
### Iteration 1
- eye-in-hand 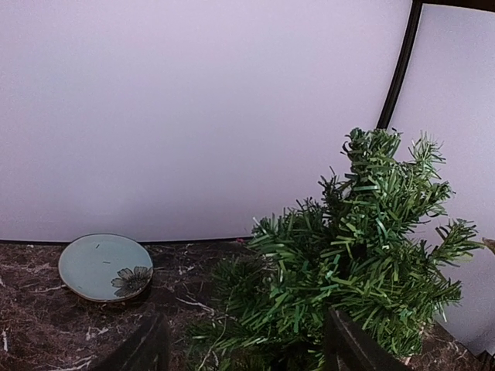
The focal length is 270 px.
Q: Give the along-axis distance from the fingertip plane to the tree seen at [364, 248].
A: 2 inches
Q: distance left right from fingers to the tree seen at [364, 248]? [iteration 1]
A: 3 inches to the right

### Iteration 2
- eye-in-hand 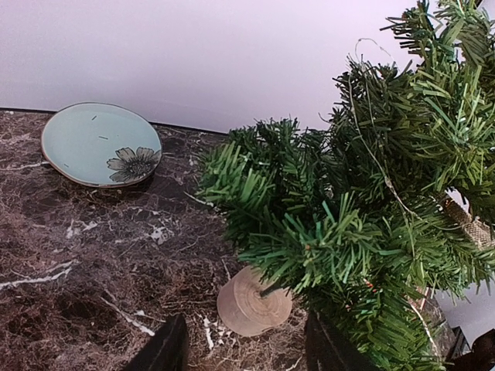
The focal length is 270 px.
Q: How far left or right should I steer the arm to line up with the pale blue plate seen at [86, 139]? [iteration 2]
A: 10 inches to the left

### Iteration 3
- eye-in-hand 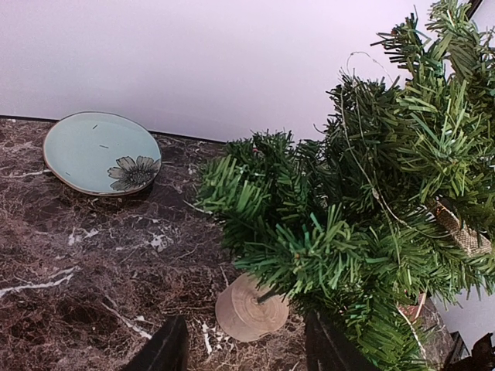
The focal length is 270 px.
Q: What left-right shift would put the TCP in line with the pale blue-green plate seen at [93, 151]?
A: 10 inches to the left

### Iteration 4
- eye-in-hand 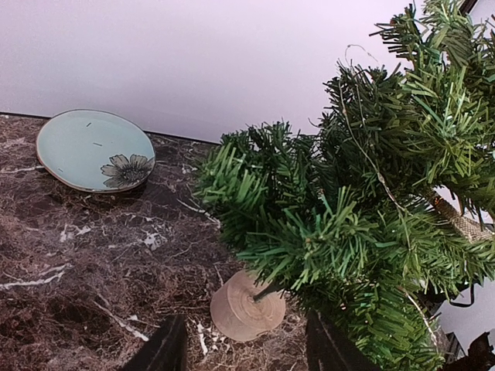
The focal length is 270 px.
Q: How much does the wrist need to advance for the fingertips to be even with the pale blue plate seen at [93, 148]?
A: 12 inches
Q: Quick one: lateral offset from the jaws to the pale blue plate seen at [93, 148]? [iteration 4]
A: 9 inches to the left
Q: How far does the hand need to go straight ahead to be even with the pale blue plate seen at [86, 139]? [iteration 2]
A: 12 inches
